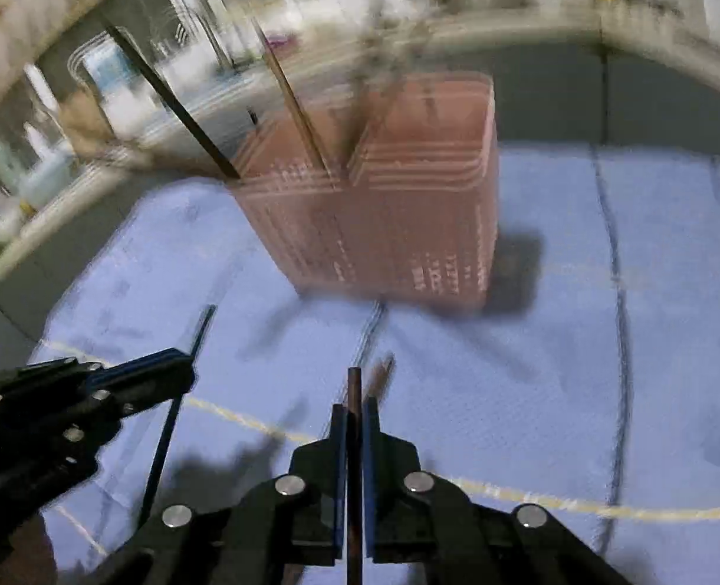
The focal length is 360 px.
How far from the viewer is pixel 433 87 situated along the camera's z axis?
0.211m

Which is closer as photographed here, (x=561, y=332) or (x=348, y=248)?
(x=561, y=332)

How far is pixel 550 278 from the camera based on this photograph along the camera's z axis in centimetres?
22.5

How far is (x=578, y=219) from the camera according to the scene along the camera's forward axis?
0.837 ft

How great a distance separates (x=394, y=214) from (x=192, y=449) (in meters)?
0.206

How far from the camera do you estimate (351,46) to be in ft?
1.813

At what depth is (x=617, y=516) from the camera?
118 millimetres

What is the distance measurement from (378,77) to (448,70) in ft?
0.438

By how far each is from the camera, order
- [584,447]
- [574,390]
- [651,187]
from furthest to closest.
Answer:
[651,187]
[574,390]
[584,447]

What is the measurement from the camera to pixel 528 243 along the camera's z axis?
25.3 cm

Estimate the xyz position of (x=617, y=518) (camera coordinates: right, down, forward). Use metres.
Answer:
(0.128, 0.106, 0.117)

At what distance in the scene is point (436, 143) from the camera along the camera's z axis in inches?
9.36

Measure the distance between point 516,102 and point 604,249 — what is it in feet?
1.814

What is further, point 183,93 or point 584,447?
point 183,93

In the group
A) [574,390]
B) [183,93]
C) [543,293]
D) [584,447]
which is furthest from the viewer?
[183,93]

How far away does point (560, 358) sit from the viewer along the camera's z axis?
0.185 meters

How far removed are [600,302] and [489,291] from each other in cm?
7.9

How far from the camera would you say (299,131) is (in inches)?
10.73

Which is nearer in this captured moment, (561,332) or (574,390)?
(574,390)

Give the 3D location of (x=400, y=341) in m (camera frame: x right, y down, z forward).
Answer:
(0.026, 0.031, 0.229)

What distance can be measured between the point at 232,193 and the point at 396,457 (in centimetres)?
20.3

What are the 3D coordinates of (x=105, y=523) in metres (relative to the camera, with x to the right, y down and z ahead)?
(-0.205, 0.180, 0.191)

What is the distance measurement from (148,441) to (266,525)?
0.235 meters
